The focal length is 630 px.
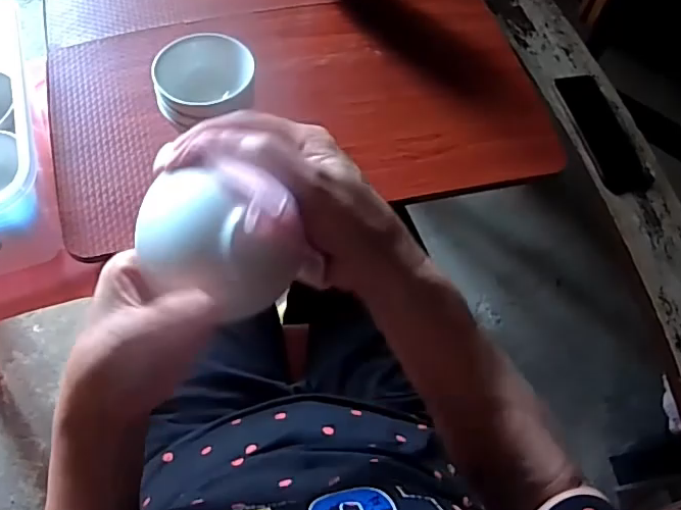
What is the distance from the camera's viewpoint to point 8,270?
68.9 cm

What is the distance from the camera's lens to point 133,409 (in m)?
0.343

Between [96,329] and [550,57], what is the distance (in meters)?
0.758

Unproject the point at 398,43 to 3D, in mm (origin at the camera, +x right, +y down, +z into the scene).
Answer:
(78, -257, 739)

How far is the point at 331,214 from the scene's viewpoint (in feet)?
1.076

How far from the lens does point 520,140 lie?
0.722 metres

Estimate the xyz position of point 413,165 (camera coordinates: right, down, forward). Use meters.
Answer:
(0.082, -0.098, 0.690)

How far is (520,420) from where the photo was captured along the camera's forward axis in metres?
0.361

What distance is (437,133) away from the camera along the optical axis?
69.1cm

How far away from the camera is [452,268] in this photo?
1.281 m

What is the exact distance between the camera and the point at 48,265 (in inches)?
27.72

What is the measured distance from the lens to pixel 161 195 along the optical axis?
0.329 meters

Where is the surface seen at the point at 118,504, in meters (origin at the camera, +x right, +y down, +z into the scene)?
(-0.134, 0.157, 0.351)
